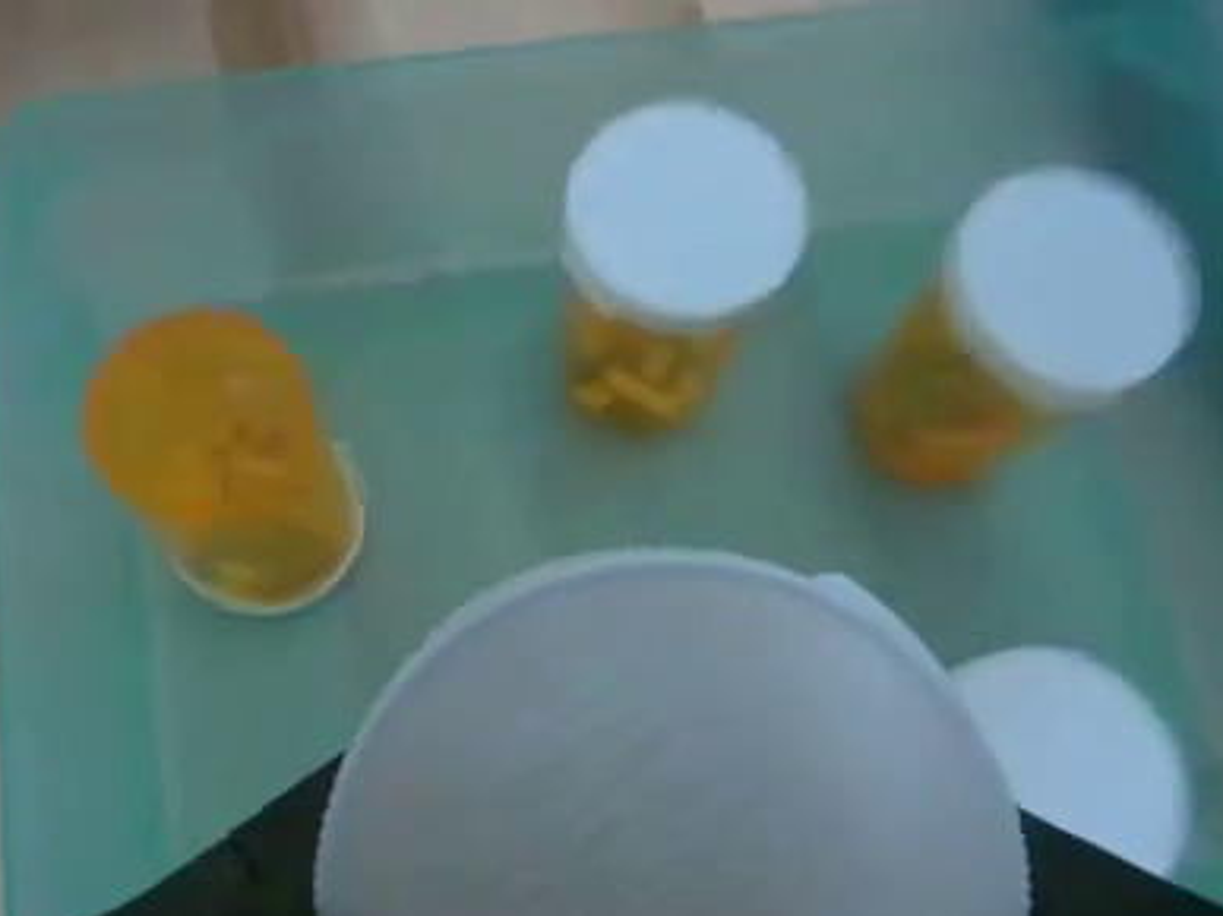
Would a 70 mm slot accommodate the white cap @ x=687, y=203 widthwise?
Yes
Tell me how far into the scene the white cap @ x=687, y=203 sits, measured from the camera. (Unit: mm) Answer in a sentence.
The white cap @ x=687, y=203 lies at roughly 200 mm from the camera.
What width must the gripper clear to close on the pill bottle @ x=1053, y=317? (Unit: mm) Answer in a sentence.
The real-world width of the pill bottle @ x=1053, y=317 is close to 43 mm.
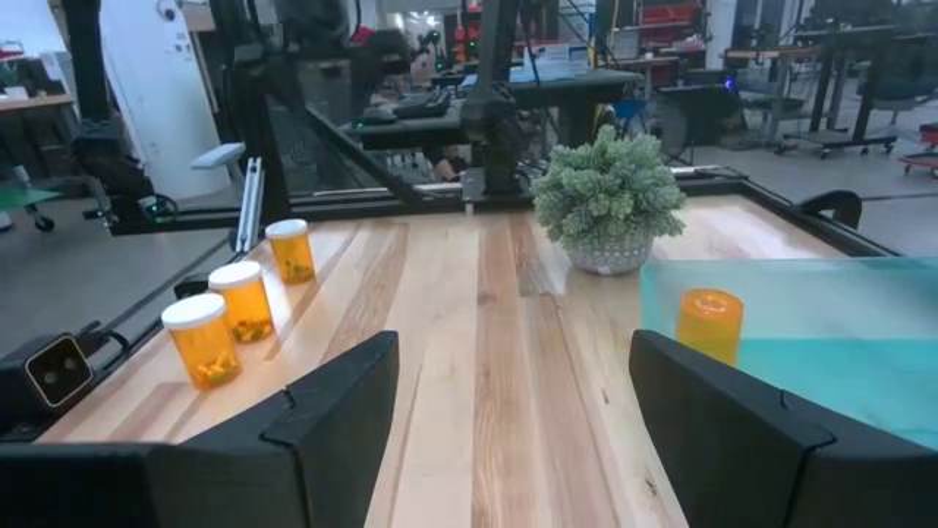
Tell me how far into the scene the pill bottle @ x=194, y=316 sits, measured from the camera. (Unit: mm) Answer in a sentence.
The pill bottle @ x=194, y=316 lies at roughly 354 mm from the camera.
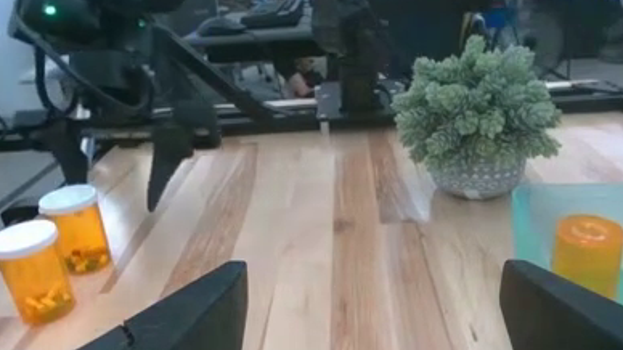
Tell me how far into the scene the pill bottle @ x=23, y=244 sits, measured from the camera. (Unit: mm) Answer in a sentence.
The pill bottle @ x=23, y=244 lies at roughly 354 mm from the camera.
